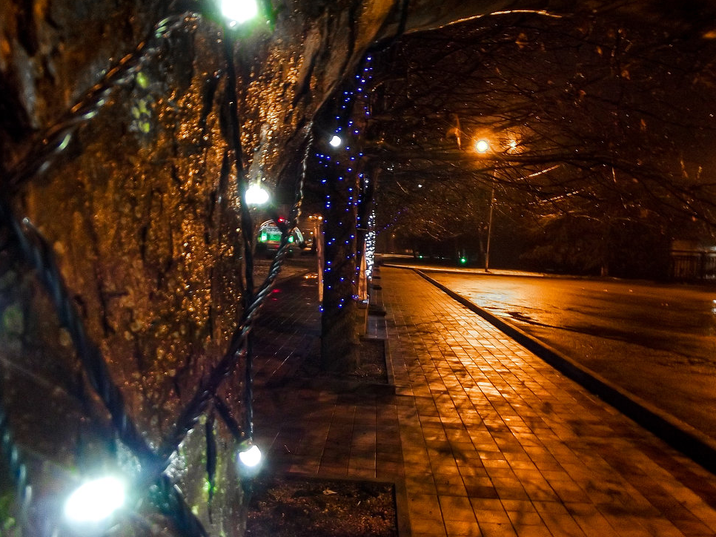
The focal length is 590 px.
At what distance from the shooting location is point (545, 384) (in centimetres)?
900

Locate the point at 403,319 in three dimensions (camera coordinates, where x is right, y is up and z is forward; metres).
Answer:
(1.19, -1.32, 15.36)

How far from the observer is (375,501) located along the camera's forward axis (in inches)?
180

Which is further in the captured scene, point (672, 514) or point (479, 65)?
point (479, 65)

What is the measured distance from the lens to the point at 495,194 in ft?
31.5

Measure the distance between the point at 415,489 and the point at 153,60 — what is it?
4.61 m

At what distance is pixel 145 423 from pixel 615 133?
668 centimetres

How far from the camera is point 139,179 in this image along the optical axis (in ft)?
3.47

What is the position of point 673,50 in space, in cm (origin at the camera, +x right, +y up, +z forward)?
(312, 216, 585)

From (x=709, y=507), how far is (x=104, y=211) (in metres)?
5.67

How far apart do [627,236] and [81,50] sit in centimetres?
4364

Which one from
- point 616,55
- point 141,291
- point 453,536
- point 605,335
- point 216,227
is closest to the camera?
point 141,291

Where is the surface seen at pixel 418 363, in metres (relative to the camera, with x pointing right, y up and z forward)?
(1.02, -1.60, 9.93)

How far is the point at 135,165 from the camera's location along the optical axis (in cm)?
105

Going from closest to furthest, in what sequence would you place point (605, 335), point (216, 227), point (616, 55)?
point (216, 227), point (616, 55), point (605, 335)

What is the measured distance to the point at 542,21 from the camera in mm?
7144

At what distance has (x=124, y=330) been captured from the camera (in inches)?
39.7

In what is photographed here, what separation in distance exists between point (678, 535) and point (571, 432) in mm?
2316

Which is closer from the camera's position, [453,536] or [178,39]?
[178,39]

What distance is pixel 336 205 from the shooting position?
8.23 meters

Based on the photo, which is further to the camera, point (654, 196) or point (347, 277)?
point (347, 277)

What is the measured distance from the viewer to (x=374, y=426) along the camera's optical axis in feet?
21.3

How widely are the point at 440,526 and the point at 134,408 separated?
12.7ft
